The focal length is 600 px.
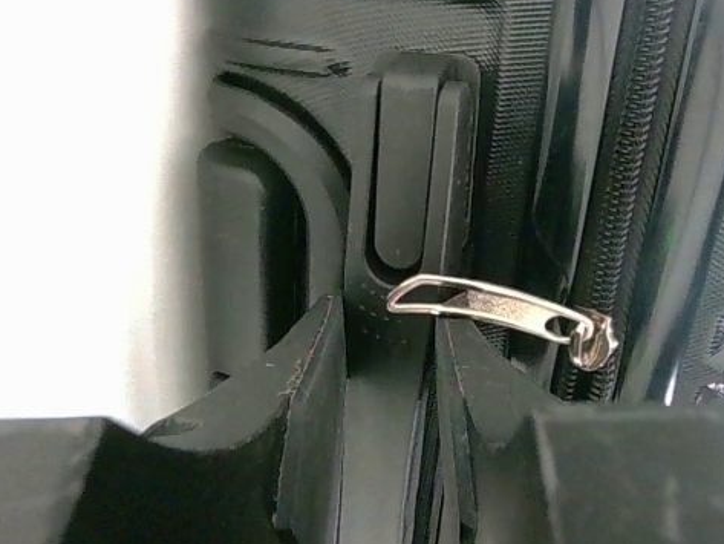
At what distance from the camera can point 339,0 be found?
149mm

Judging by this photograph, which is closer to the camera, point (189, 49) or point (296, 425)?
point (296, 425)

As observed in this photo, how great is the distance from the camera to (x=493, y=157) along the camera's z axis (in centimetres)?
14.3

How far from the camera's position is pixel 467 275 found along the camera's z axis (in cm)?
14.9

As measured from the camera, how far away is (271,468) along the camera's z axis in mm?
74

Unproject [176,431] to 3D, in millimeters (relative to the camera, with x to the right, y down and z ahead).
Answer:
(-22, 19, 74)

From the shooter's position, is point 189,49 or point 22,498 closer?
point 22,498

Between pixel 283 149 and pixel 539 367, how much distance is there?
0.089 m

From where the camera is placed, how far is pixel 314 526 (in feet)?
0.329

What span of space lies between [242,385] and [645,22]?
0.111 m

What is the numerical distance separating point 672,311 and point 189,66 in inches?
5.51

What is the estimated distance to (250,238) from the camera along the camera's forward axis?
0.171 m

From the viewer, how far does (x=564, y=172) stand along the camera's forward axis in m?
0.139

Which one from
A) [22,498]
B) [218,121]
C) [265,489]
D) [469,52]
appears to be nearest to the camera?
[22,498]

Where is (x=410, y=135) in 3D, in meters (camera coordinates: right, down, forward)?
(0.011, -0.030, 0.129)

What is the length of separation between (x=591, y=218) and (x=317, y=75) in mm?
79

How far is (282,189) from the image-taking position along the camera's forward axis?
0.169 meters

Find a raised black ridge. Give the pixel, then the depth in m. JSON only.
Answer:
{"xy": [421, 173], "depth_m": 0.130}
